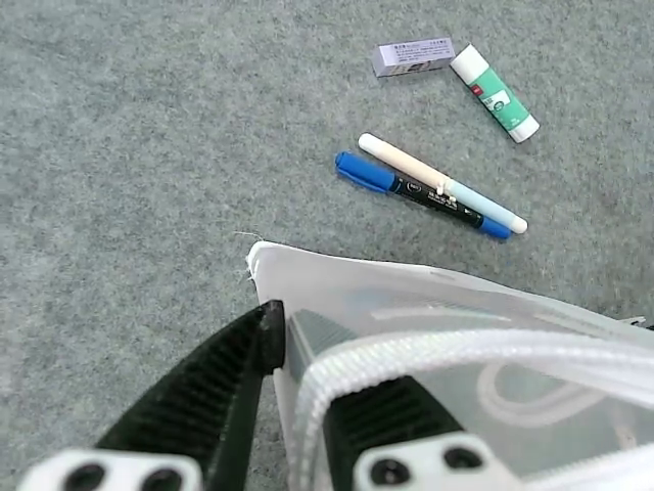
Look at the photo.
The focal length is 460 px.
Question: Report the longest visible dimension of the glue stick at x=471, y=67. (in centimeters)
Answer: 7.7 cm

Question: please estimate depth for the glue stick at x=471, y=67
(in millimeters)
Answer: 322 mm

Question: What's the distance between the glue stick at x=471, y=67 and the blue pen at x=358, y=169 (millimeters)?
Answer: 114 mm

